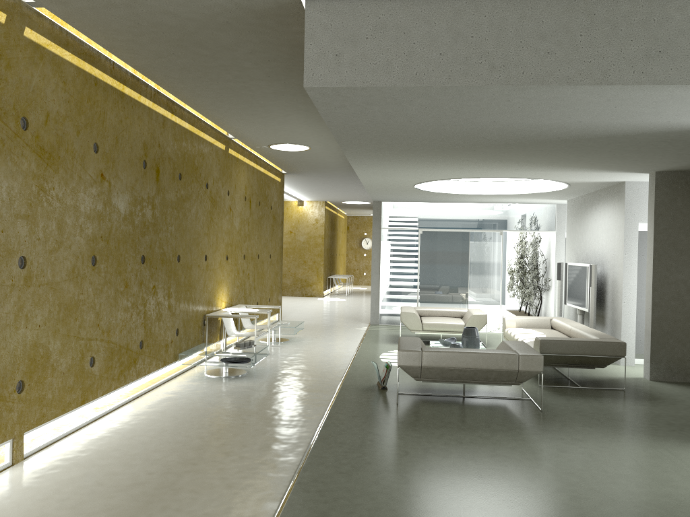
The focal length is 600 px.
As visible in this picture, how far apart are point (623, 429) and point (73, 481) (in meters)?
4.64

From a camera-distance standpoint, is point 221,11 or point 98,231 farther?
point 98,231

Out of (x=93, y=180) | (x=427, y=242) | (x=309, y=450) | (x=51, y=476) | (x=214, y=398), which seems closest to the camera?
(x=51, y=476)

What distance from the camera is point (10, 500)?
3.68 metres

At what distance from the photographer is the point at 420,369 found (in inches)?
244

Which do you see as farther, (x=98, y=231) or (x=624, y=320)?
(x=624, y=320)

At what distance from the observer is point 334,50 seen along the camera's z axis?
406 cm

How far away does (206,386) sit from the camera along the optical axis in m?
6.87

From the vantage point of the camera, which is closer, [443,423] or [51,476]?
[51,476]

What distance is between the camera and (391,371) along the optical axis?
7.92 metres

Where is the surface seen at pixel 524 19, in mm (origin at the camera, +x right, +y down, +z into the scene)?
(1183, -1578, 3936)

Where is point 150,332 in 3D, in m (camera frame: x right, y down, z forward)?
(-2.12, 0.81, 6.52)

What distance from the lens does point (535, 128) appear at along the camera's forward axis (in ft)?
17.2

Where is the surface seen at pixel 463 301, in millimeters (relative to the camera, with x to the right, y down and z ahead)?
(2559, 935, 12856)

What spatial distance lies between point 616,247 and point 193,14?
23.5 ft

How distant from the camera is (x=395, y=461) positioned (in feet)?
14.8

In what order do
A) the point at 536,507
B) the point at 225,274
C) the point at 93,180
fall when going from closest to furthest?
the point at 536,507, the point at 93,180, the point at 225,274

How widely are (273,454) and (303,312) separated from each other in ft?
35.0

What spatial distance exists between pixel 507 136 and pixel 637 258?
426 centimetres

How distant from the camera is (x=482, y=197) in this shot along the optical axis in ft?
38.3

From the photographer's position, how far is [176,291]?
7.23 meters

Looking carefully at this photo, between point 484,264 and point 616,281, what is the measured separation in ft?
13.1

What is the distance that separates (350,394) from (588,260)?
5826 mm
